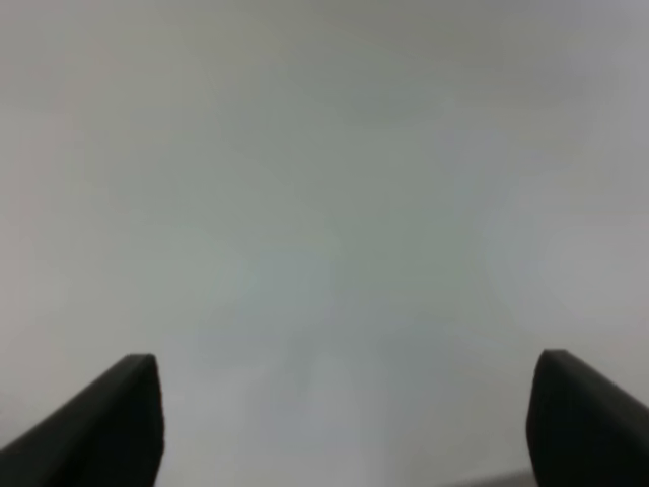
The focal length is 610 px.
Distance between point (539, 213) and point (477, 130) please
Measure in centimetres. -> about 4.5 centimetres
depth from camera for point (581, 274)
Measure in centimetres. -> about 26.8 centimetres
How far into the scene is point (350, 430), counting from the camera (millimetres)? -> about 264 millimetres
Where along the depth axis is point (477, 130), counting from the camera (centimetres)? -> about 25.2 centimetres
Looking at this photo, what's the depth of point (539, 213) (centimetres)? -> about 26.1 centimetres
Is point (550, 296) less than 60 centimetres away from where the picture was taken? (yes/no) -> yes
